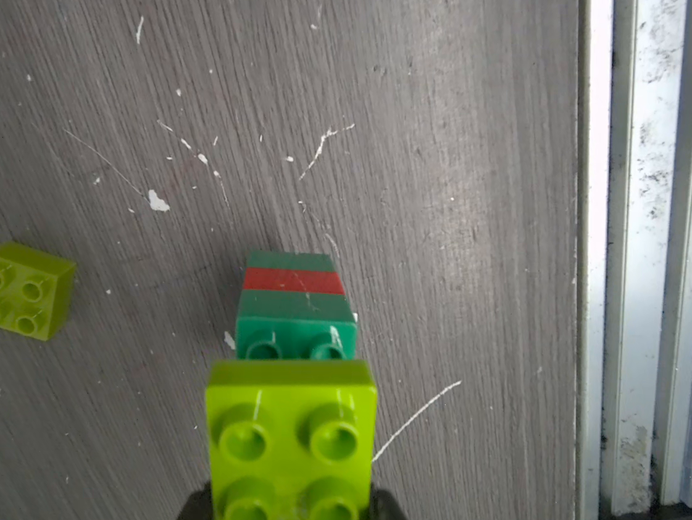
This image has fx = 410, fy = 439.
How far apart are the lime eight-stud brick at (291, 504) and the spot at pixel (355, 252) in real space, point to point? Approximately 13.6cm
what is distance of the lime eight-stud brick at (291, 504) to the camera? Approximately 7.3cm
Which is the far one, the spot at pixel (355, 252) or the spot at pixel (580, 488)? The spot at pixel (580, 488)
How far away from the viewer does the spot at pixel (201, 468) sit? Approximately 21.9cm
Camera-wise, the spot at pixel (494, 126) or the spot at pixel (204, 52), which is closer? The spot at pixel (204, 52)
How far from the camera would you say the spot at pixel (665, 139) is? Approximately 21.2cm
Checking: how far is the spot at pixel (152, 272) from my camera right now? Approximately 18.5cm
